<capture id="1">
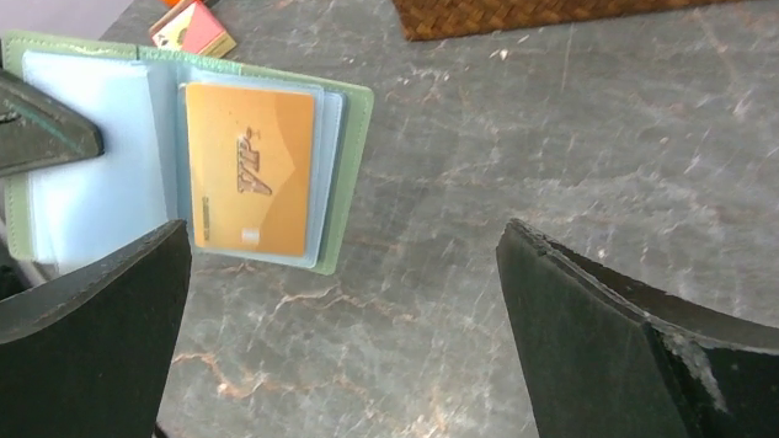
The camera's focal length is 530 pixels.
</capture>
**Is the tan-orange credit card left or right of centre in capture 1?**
left

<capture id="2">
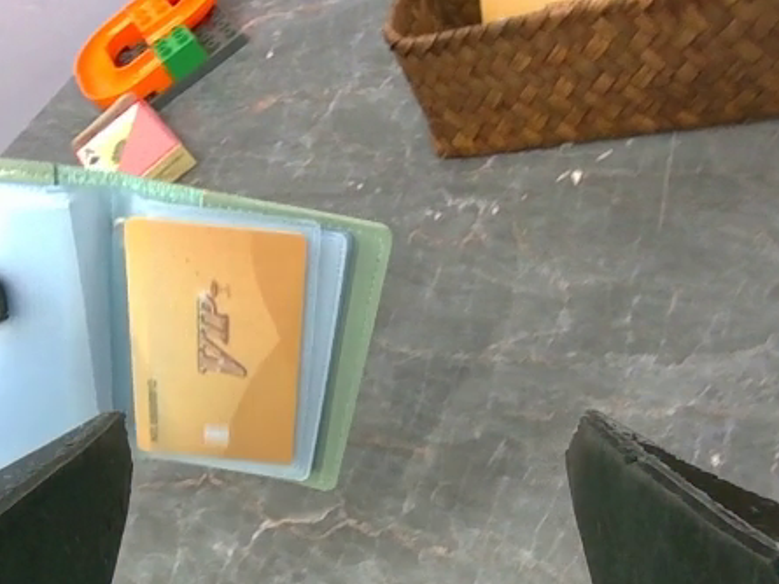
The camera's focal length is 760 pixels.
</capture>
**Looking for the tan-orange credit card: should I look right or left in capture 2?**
left

